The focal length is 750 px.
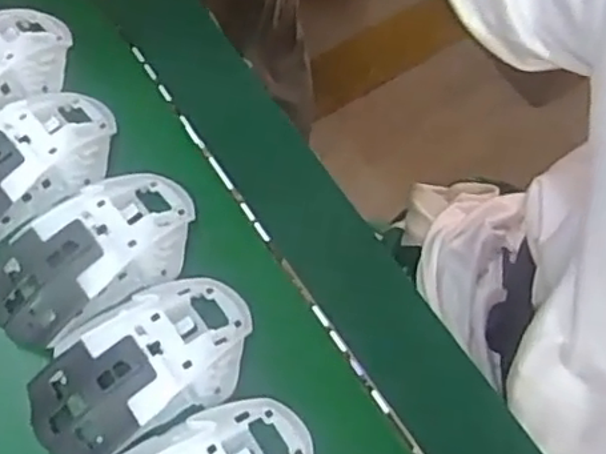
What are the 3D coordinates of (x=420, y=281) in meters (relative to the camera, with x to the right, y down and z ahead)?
(0.077, 0.036, 0.504)

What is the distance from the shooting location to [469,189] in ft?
2.022

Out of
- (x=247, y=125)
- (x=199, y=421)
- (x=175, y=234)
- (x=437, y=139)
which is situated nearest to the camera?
(x=199, y=421)

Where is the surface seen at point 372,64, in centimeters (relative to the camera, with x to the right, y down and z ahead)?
(11.9, -28.1, 130.3)

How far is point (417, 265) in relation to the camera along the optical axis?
514 mm

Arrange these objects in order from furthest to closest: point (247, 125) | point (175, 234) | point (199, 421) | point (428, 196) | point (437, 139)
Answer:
point (437, 139) → point (428, 196) → point (247, 125) → point (175, 234) → point (199, 421)

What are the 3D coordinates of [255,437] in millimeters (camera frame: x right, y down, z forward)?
(-23, 99, 353)

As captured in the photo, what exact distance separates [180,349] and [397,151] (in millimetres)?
935

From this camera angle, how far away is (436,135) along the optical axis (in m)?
1.236

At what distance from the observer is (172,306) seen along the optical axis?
1.208 feet

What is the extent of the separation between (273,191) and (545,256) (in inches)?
6.87

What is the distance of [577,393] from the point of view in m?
0.408

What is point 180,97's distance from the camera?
0.447m

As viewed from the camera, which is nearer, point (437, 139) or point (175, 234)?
point (175, 234)

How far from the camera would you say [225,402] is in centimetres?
36.8

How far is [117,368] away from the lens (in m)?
0.345

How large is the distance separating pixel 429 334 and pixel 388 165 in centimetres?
86.4

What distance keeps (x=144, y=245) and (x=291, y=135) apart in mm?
121

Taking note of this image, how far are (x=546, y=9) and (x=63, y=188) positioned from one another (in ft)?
0.864

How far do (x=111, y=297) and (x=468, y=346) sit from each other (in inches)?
9.23

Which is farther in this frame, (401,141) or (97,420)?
(401,141)

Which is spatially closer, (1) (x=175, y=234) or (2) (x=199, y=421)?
(2) (x=199, y=421)

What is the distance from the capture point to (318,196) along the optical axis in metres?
0.427
